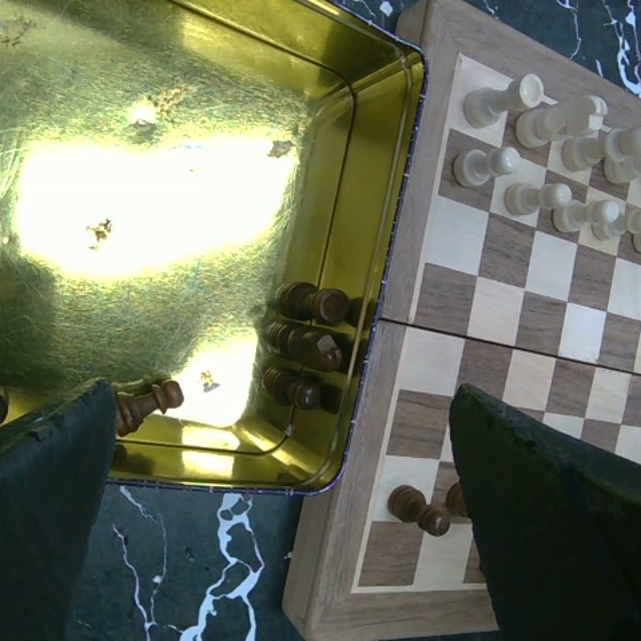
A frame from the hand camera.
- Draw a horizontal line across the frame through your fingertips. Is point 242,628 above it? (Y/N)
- N.
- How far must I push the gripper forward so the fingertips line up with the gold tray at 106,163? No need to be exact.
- Along where the gripper points, the separation between its tips and the gold tray at 106,163 is 4 in.
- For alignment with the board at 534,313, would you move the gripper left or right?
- In the photo, the board at 534,313 is found to the right of the gripper.
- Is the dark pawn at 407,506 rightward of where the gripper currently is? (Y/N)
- Y.
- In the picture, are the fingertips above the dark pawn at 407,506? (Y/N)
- Y.
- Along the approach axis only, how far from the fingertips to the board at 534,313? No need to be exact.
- The forward distance from the fingertips along the gripper's axis to the board at 534,313 is 4 in.
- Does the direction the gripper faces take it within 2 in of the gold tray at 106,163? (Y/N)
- N.
